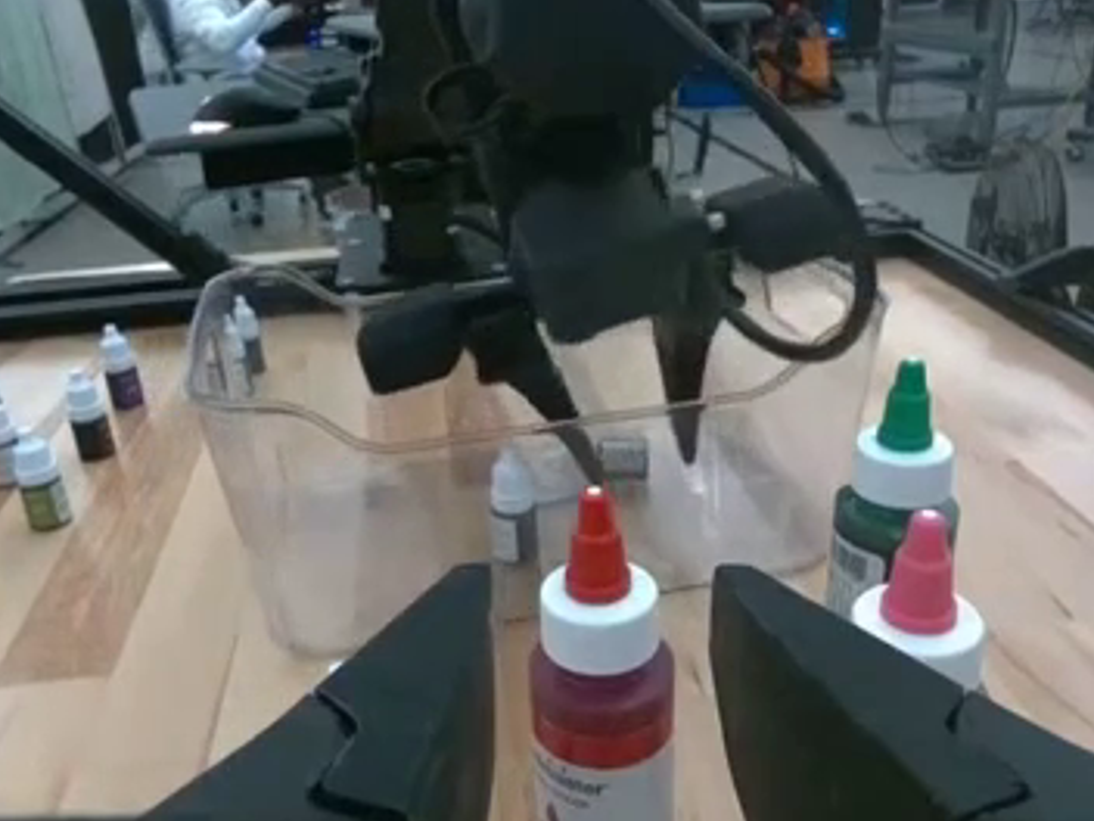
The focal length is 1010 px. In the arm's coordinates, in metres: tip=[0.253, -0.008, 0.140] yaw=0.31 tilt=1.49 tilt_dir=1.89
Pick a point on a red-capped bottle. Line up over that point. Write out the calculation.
Red-capped bottle: at (598, 704)
Where the gripper would land: below the image
Gap right in the image ≈ 0.009 m
Gap up in the image ≈ 0.086 m
Image right, in the arm's axes = (cos(yaw), sin(yaw)) = (cos(0.31), sin(0.31)) = (0.952, 0.305)
Image up, in the arm's axes = (-sin(yaw), cos(yaw)) = (-0.305, 0.952)
Move = gap right × image right + gap up × image up = 0.009 × (0.952, 0.305) + 0.086 × (-0.305, 0.952) = (-0.018, 0.085) m
Target = tip + move = (0.253, -0.008) + (-0.018, 0.085) = (0.235, 0.077) m
Length of the move = √((-0.018)² + 0.085²) = 0.087 m
Lined up to begin with (within 0.02 m)? 0.087 ≥ 0.02, so no
